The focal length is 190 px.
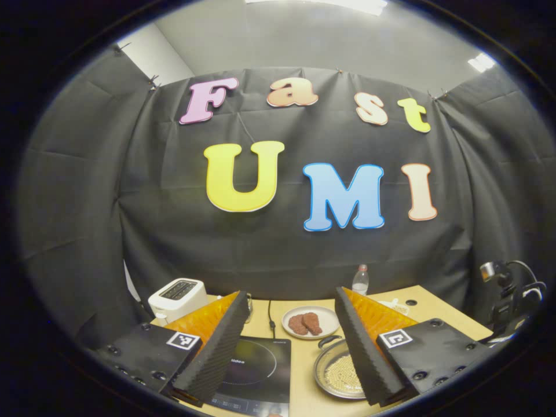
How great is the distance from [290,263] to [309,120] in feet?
2.47

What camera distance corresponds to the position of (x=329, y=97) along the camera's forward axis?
0.80 m

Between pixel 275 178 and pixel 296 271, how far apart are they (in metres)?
0.46

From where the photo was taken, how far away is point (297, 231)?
2.490 ft

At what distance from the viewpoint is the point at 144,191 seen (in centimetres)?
75.6

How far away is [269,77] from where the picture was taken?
0.83 meters

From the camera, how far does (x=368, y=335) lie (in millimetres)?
65

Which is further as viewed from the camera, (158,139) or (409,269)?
(158,139)

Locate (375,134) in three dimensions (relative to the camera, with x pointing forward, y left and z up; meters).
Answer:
(0.760, -0.476, 0.424)

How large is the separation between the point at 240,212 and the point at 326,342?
2.140ft

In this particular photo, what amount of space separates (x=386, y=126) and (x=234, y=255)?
104.0 cm

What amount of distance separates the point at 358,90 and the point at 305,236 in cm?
98.5

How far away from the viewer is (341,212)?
0.74 m

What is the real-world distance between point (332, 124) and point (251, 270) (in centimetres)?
85.2

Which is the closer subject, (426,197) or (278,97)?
(426,197)

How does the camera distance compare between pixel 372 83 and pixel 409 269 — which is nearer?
pixel 409 269

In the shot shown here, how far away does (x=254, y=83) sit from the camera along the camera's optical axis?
82.8 cm

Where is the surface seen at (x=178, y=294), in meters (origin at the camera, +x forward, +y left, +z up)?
(0.504, 0.348, -0.332)

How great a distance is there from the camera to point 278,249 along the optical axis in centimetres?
76.3

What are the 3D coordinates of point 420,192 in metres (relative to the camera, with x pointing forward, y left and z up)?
(0.699, -0.684, 0.090)

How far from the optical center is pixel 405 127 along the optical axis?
2.466 feet
